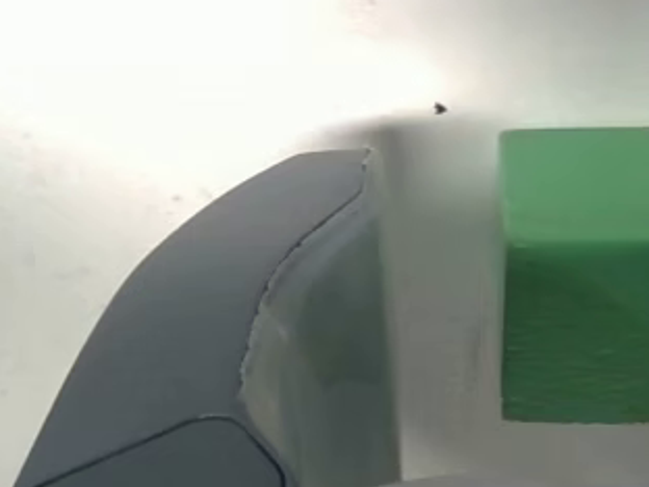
Next, the distance between pixel (298, 63) and the green cube at (631, 282). Round it. -> roughly 7 centimetres
How far away from the viewer does pixel (50, 215) sit? Round it. -> roughly 18 centimetres
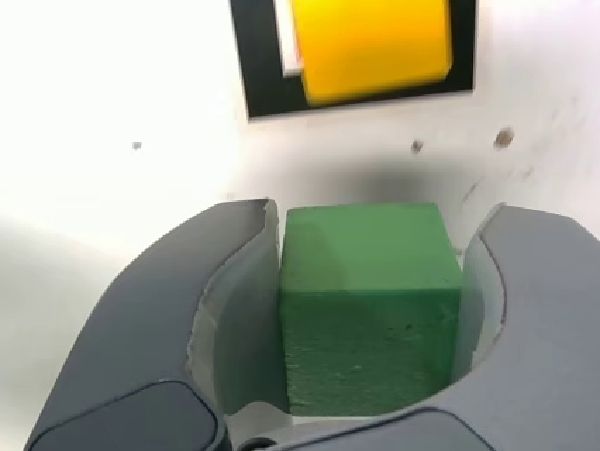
Next, the distance between pixel (345, 30) and pixel (127, 144). Round it. -> roughly 13 centimetres
How far away from the viewer does pixel (276, 171) sit? Round it. -> roughly 26 centimetres
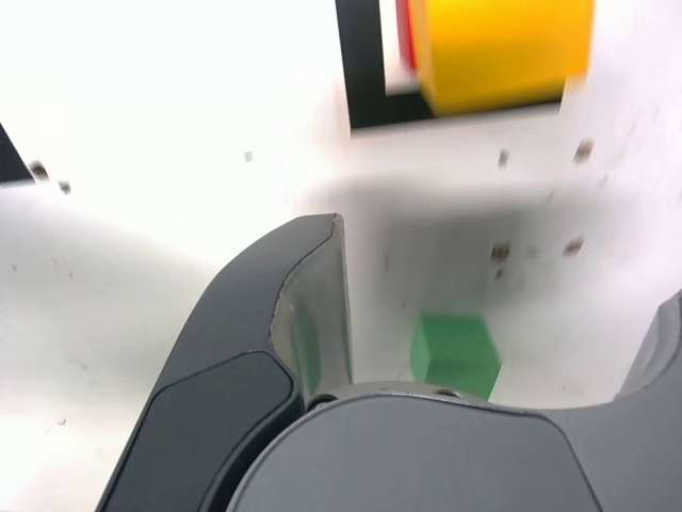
Next, the distance between pixel (309, 213) and pixel (402, 355). Round it. -> roughly 12 centimetres
How far away from the viewer does pixel (584, 259) sit? Round it. -> roughly 23 centimetres
